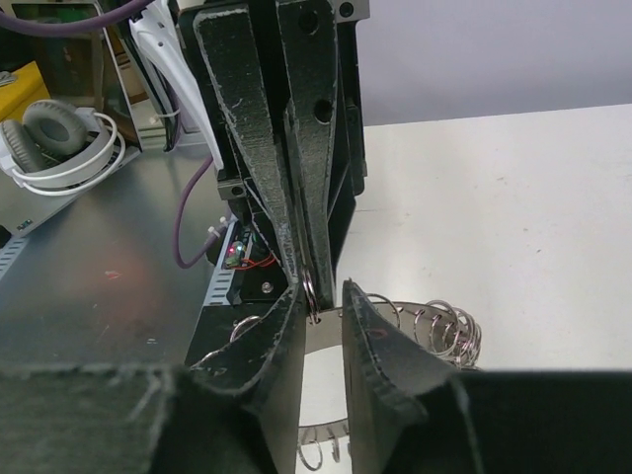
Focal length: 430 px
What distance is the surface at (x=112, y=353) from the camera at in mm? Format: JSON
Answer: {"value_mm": 500}
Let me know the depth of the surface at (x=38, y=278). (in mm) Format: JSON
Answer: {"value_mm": 613}
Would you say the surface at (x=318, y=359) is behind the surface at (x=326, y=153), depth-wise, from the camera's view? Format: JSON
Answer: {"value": true}
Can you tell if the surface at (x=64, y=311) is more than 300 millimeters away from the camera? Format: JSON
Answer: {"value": true}
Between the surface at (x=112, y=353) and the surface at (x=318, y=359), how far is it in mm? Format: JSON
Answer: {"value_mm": 247}
